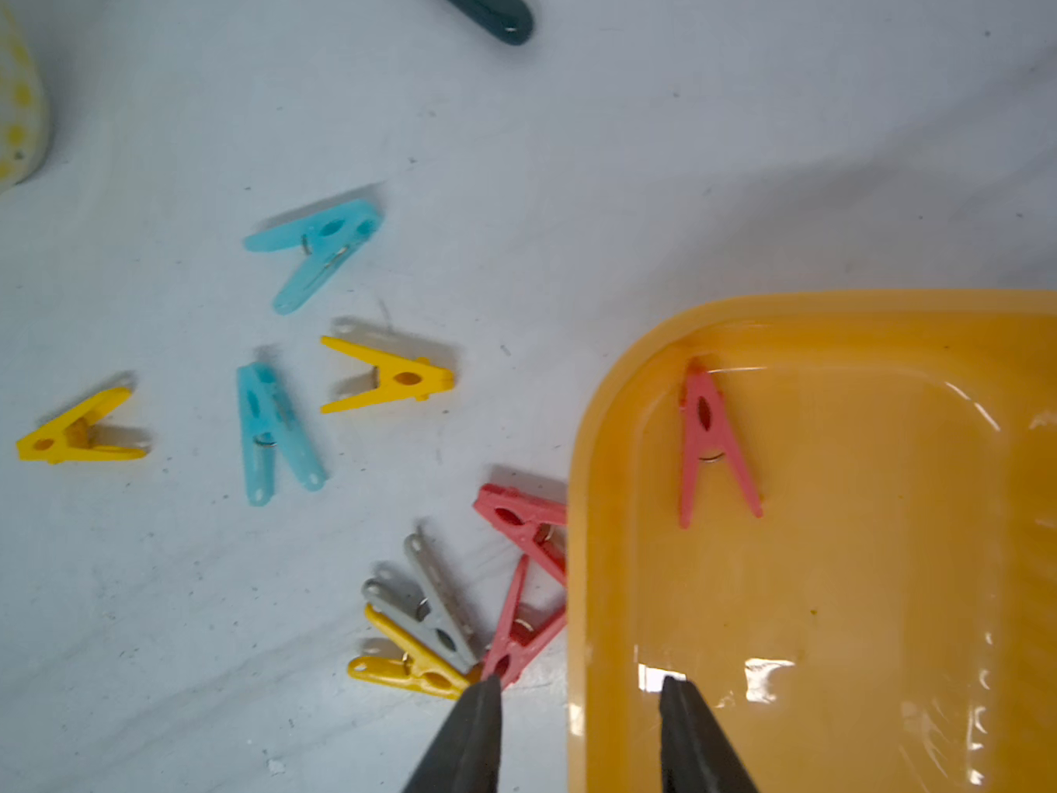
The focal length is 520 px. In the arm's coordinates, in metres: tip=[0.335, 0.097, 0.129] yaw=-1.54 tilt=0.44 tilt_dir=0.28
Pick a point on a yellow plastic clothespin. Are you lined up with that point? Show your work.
Yellow plastic clothespin: pixel (405, 379)
Where the gripper would land: (619, 541)
Offset right in the image ≈ -0.085 m
Offset up in the image ≈ 0.059 m
Image right, in the arm's axes = (cos(yaw), sin(yaw)) = (cos(-1.54), sin(-1.54)) = (0.031, -1.000)
Image up, in the arm's axes = (-sin(yaw), cos(yaw)) = (1.000, 0.031)
Move = offset right × image right + offset up × image up = -0.085 × (0.031, -1.000) + 0.059 × (1.000, 0.031) = (0.056, 0.087) m
Goal = tip + move = (0.335, 0.097) + (0.056, 0.087) = (0.391, 0.184) m
Distance to move = √(0.056² + 0.087²) = 0.103 m
Lined up (within 0.02 m)? 0.103 ≥ 0.02, so no
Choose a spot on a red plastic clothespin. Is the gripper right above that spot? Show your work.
Red plastic clothespin: pixel (519, 644)
Where the gripper would land: (619, 541)
Offset right in the image ≈ -0.039 m
Offset up in the image ≈ -0.039 m
Image right, in the arm's axes = (cos(yaw), sin(yaw)) = (cos(-1.54), sin(-1.54)) = (0.031, -1.000)
Image up, in the arm's axes = (-sin(yaw), cos(yaw)) = (1.000, 0.031)
Move = offset right × image right + offset up × image up = -0.039 × (0.031, -1.000) + (-0.039) × (1.000, 0.031) = (-0.040, 0.038) m
Goal = tip + move = (0.335, 0.097) + (-0.040, 0.038) = (0.295, 0.135) m
Distance to move = √((-0.040)² + 0.038²) = 0.055 m
Lined up (within 0.02 m)? 0.055 ≥ 0.02, so no
